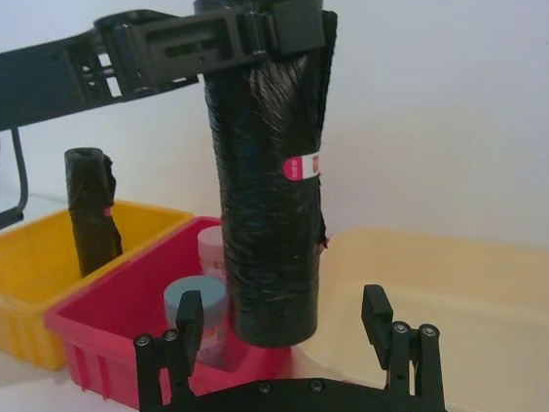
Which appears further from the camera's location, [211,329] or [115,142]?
[115,142]

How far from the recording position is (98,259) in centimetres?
45.8

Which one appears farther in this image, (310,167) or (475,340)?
(475,340)

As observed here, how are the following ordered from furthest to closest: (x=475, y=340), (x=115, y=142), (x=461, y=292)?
(x=115, y=142)
(x=461, y=292)
(x=475, y=340)

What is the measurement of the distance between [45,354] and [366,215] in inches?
15.57

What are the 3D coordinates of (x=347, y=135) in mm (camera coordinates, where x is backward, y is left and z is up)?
(-491, -92, 89)

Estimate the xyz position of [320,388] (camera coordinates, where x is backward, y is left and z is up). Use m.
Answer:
(-0.113, -0.014, -0.054)

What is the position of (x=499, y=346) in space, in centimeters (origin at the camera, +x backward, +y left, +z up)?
(-38.1, -22.6, -14.1)

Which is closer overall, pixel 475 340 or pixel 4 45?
pixel 475 340

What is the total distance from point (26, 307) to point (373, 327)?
0.288m

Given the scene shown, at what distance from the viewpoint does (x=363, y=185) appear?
50.6cm

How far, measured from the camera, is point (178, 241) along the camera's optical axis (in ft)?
1.473

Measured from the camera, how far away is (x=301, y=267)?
0.573 ft

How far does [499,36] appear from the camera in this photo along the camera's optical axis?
15.60 inches

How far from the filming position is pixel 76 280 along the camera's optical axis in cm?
48.1

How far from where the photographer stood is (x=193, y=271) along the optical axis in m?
0.486

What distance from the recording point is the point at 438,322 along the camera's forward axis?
412 millimetres

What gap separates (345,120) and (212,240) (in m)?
0.226

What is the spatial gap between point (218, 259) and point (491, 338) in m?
0.293

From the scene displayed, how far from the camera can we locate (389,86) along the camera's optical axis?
0.453m

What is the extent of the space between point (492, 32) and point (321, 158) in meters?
0.229

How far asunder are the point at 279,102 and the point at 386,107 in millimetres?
348

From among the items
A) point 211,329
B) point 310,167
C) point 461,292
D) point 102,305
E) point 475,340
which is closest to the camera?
point 310,167
